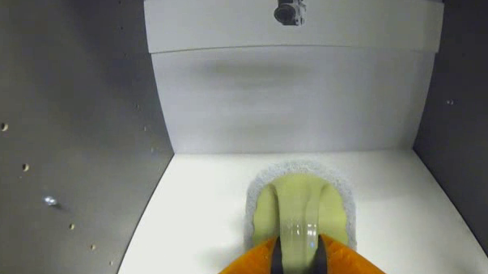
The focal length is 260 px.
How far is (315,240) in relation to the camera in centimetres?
13.0

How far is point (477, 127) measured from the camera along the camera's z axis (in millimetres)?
185

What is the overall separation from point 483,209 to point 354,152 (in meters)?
0.192

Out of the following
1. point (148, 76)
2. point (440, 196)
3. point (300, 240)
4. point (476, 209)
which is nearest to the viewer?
point (300, 240)

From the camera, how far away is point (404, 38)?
0.245 meters

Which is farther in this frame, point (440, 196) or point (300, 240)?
point (440, 196)

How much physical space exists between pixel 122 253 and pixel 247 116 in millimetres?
228

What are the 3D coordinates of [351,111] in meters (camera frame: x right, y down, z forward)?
(0.131, -0.035, 0.306)

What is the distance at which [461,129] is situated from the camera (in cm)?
21.2

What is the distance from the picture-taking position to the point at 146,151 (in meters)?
0.293

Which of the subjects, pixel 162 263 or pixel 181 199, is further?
pixel 181 199

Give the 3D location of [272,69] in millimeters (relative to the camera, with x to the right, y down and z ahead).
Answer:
(30, -87, 288)

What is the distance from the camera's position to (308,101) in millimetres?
306

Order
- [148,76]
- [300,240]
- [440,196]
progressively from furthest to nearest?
1. [148,76]
2. [440,196]
3. [300,240]

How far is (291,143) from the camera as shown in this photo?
34.1cm

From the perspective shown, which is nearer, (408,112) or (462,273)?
(462,273)

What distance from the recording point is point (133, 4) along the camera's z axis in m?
0.239

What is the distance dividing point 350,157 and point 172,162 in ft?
0.775

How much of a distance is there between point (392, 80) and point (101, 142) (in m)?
0.322

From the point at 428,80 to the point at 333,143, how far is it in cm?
16.0

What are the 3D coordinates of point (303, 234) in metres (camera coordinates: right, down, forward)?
(0.030, 0.061, 0.133)

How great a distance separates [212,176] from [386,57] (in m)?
0.263

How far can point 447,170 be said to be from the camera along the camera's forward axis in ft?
0.786
